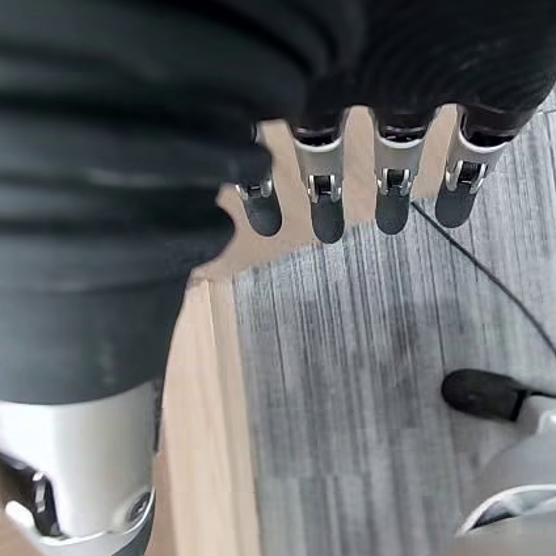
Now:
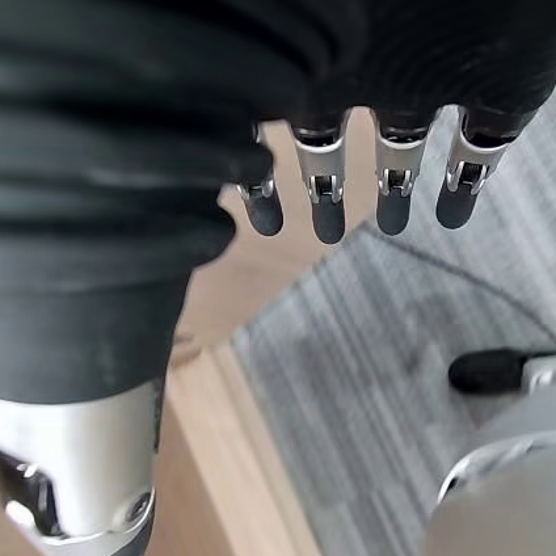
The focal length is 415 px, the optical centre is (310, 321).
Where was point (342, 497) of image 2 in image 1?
[297, 471]
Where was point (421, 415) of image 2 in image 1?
[401, 414]
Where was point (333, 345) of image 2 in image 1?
[336, 320]
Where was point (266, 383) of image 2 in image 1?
[256, 337]
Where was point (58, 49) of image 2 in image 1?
on the gripper
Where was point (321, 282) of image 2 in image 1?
[345, 253]
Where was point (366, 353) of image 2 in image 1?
[367, 338]
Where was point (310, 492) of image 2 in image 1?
[265, 456]
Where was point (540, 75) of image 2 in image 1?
on the gripper
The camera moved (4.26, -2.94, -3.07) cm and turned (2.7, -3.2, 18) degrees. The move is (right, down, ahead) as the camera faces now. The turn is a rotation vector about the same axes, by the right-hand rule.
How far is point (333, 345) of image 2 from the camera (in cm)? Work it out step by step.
In image 1: (336, 320)
Lens distortion: small
Corrected for the turn = (336, 320) rotated by (-2.7, 3.2, -18) degrees = (360, 328)
Disparity in x = 360 - 333 = 27 px
Pixels from centre = 360 - 310 = 50 px
Depth = (focal length * move right - pixels from centre * move ahead) / disparity = (415 * 4.26 - 50 * (-3.07)) / 27 = (1767.9 - (-153.5)) / 27 = 1921.4 / 27 = 71.2 cm
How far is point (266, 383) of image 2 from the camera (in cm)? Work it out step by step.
In image 1: (256, 337)
Lens distortion: small
Corrected for the turn = (256, 337) rotated by (-2.7, 3.2, -18) degrees = (289, 368)
Disparity in x = 289 - 266 = 23 px
Pixels from centre = 289 - 310 = -21 px
Depth = (focal length * move right - pixels from centre * move ahead) / disparity = (415 * 4.26 - (-21) * (-3.07)) / 23 = (1767.9 - 64.47) / 23 = 1703.43 / 23 = 74.1 cm
